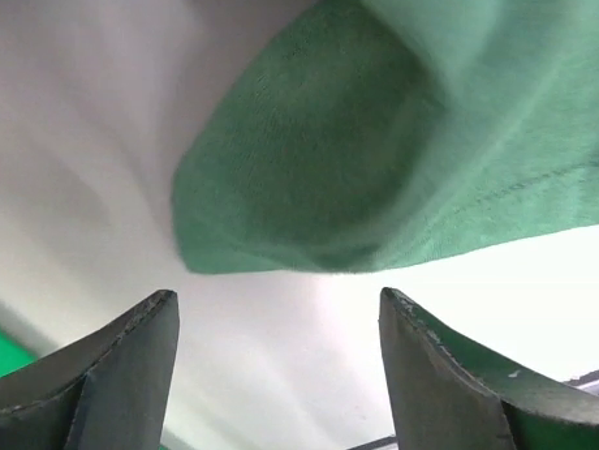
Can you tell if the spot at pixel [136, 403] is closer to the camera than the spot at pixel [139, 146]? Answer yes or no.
yes
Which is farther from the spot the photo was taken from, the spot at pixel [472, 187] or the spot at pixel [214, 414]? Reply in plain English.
Measured from the camera, the farther of the spot at pixel [472, 187] and the spot at pixel [214, 414] is the spot at pixel [214, 414].
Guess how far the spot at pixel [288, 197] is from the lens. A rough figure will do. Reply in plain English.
The spot at pixel [288, 197] has a depth from the camera of 6 inches.
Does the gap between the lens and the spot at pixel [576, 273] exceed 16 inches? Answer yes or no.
no
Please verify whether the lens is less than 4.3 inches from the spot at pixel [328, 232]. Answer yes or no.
no
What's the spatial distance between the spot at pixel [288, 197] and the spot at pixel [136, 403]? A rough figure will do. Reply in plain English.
The spot at pixel [288, 197] and the spot at pixel [136, 403] sit about 3 inches from each other.
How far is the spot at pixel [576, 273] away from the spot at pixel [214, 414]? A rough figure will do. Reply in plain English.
distance from the spot at pixel [576, 273] to the spot at pixel [214, 414] is roughly 6 inches
